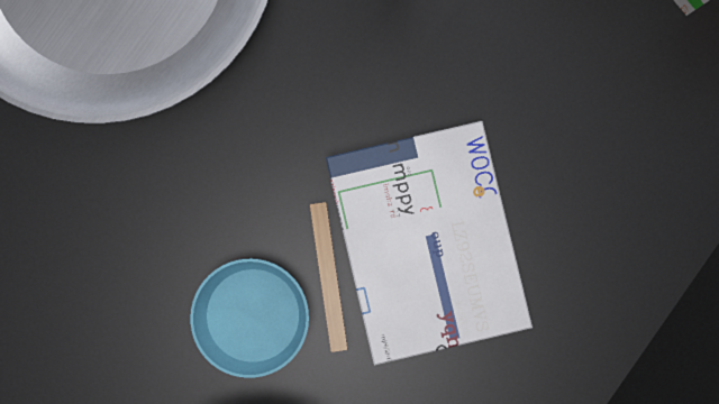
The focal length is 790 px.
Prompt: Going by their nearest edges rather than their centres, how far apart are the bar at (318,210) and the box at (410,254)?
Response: 0.005m

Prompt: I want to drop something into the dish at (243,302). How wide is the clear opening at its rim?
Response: 0.057m

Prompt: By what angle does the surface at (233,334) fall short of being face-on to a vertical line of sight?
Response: 0°

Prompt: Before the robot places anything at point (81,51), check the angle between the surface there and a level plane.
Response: 0°

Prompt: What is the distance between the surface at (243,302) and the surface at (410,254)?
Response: 0.092m

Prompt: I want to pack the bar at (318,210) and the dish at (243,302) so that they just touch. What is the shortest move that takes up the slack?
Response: 0.010m

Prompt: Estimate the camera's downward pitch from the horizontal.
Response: 87°

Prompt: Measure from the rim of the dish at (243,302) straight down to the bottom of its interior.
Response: 0.013m

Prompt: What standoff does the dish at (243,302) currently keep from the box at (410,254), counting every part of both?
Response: 0.026m

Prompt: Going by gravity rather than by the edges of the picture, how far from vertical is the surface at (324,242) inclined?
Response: 90°

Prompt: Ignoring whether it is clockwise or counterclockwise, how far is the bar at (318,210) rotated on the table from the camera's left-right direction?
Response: 82°

